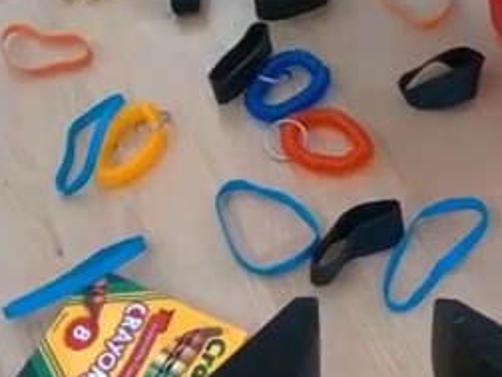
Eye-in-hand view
Q1. the orange coil at (323, 118) how wide
A: 0.5 in
B: 1.0 in
C: 4.3 in
D: 2.1 in
A1. D

Q2. how far is the orange coil at (323, 118) from the yellow cardboard crayon box at (134, 348) in real life
A: 13.1 in
B: 6.7 in
A2. B

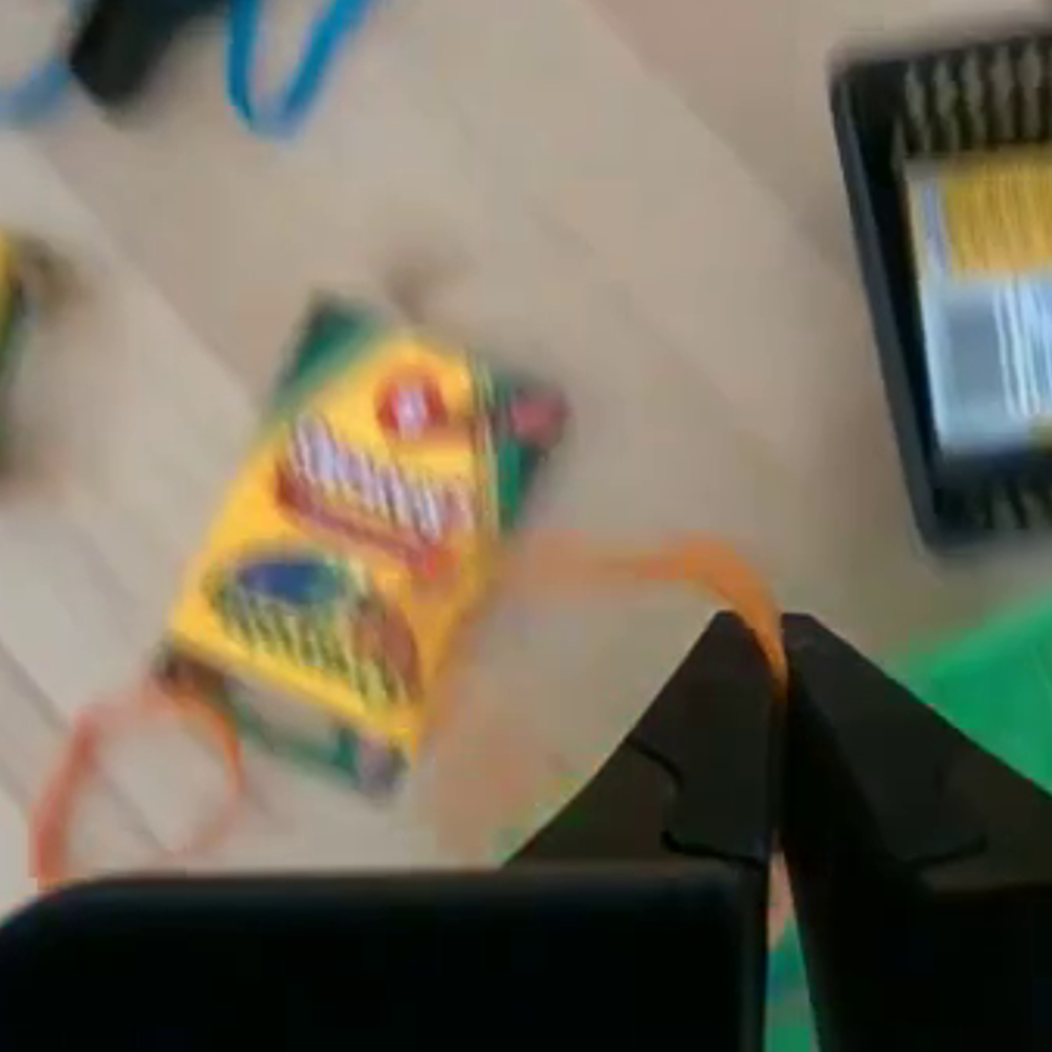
Q3. the yellow-and-green crayon box at (334, 586) how wide
A: 2.8 in
B: 4.9 in
A3. A

